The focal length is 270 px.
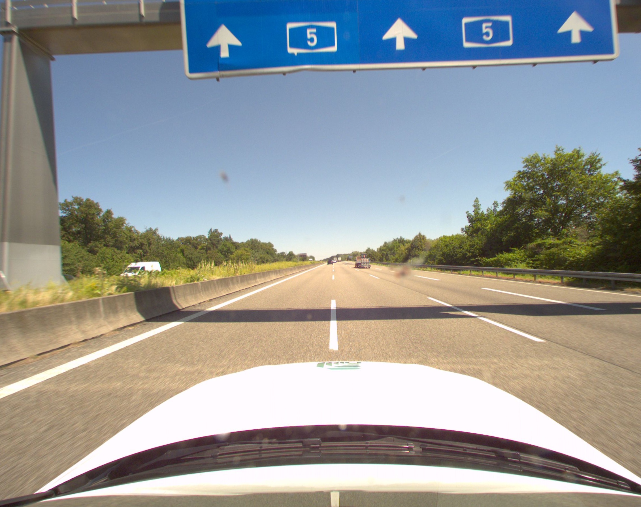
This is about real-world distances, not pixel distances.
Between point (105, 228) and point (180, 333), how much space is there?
70.8m

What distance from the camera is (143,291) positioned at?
25.0 ft

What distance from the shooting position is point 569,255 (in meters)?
16.4

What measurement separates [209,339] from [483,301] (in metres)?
8.70

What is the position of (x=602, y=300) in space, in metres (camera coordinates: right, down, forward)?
(9.66, 1.58, 8.84)

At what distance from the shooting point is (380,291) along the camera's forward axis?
13.0 m

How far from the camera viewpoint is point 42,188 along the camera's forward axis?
7.02 metres

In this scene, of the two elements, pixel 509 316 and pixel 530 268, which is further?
pixel 530 268

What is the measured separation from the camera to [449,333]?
17.9 feet

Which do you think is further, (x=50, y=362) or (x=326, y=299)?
(x=326, y=299)

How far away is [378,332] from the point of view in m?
5.61

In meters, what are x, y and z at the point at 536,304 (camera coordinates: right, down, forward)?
(6.83, 1.60, 8.27)

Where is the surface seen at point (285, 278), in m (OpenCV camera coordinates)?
(-3.04, 2.22, 24.45)

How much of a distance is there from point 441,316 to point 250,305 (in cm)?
623

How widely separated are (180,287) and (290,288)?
669 centimetres

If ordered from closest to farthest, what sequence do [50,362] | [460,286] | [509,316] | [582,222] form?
[50,362] < [509,316] < [460,286] < [582,222]

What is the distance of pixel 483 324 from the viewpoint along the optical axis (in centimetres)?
604

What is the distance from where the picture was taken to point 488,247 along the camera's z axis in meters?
27.6

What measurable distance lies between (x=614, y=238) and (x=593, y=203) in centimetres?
1406

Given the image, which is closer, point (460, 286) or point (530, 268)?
point (460, 286)

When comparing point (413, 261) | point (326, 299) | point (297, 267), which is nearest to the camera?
point (326, 299)

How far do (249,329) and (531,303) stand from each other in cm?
879

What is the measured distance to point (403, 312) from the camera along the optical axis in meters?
7.73
